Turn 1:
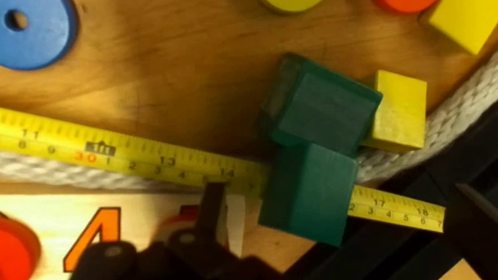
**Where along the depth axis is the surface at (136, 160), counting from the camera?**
6.5 in.

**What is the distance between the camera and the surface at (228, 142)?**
7.7 in.

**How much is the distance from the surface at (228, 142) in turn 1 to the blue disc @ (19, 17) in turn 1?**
3.8 in.

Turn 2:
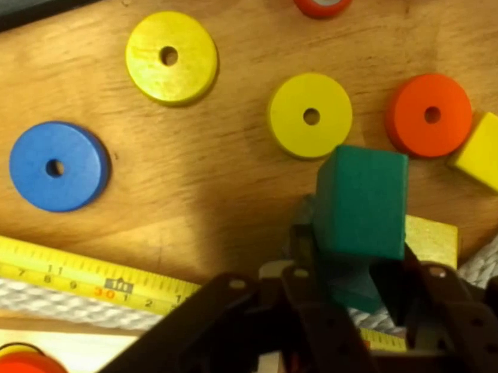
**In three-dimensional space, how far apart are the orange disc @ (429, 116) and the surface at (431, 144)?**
0.5 in.

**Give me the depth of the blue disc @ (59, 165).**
7.5 in.

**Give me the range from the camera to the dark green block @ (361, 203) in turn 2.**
5.4 in.

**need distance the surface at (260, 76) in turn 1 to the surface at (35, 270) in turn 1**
5.2 in.

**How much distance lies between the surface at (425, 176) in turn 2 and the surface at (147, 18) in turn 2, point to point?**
5.5 in.

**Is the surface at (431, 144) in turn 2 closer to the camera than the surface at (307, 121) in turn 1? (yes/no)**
No.

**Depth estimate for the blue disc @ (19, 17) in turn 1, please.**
6.3 in.

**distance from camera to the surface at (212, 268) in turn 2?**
7.9 in.

